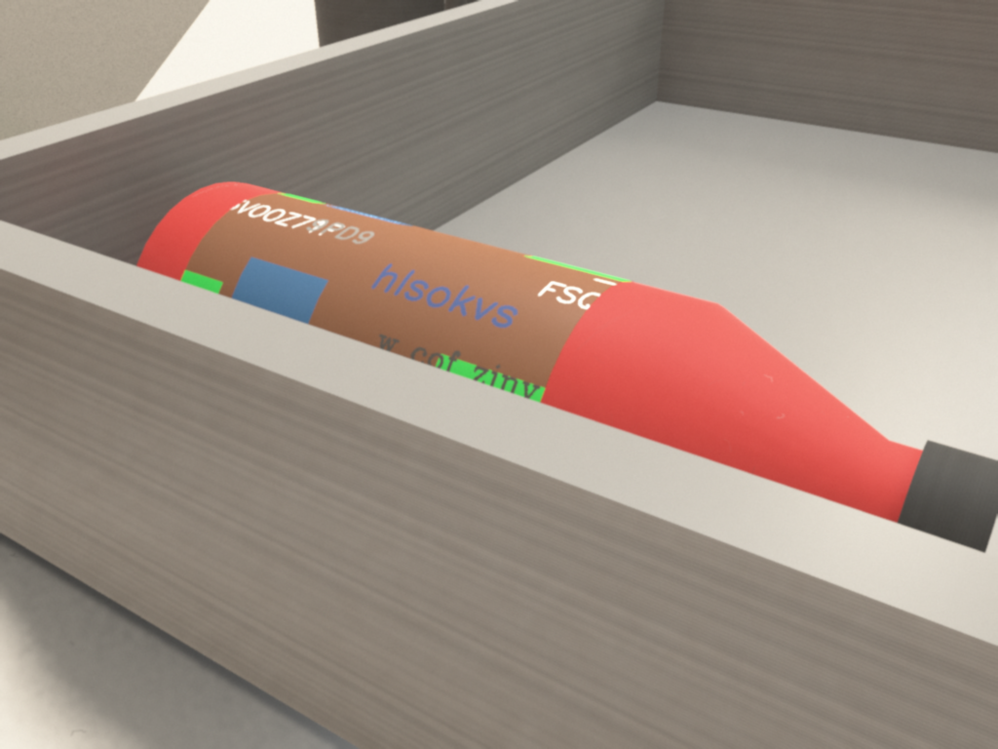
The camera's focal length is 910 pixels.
The surface at [892, 20] is how far from the camera? 0.409 meters
Work out how far the surface at [326, 75] is from the camera's viewpoint. 0.271 meters
What distance separates the surface at [871, 597] from the surface at [333, 339]? 0.076 meters
How far is the surface at [333, 339] from where the picture was taken? 0.128 meters
What is the depth value of the surface at [871, 597]? 0.086 meters
